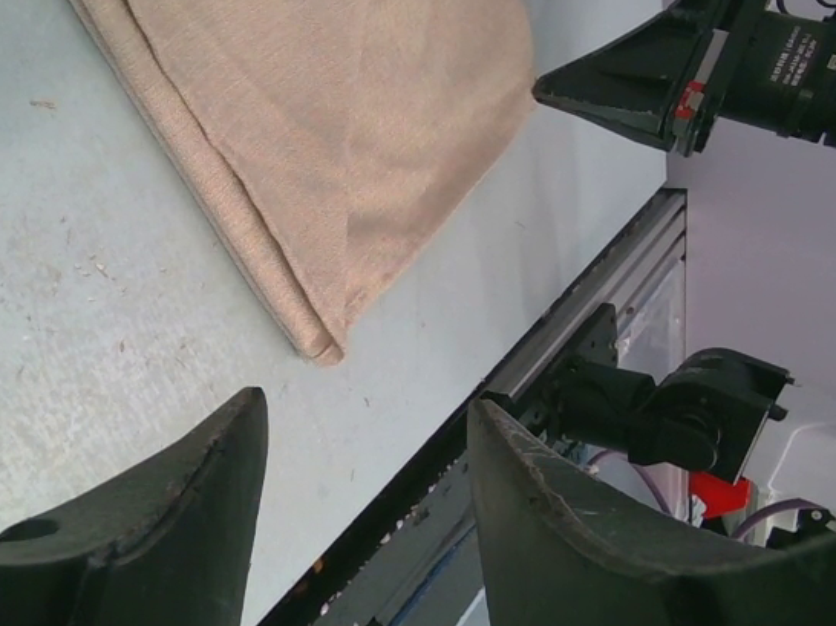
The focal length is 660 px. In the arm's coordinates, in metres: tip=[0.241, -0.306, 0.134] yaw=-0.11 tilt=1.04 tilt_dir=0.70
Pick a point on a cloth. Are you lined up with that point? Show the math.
Cloth: pixel (328, 81)
Spot straight below the gripper: (94, 336)
Error right in the picture ≈ 0.109 m
Error up in the picture ≈ 0.096 m
Picture right, in the arm's axes = (cos(yaw), sin(yaw)) = (cos(-0.11), sin(-0.11)) = (0.994, -0.110)
Picture up, in the arm's axes = (-sin(yaw), cos(yaw)) = (0.110, 0.994)
Move = error right × picture right + error up × picture up = 0.109 × (0.994, -0.110) + 0.096 × (0.110, 0.994) = (0.119, 0.083) m
Target = tip + move = (0.241, -0.306) + (0.119, 0.083) = (0.360, -0.223) m
Length of the move = √(0.119² + 0.083²) = 0.145 m
Lined up (within 0.02 m)? 0.145 ≥ 0.02, so no
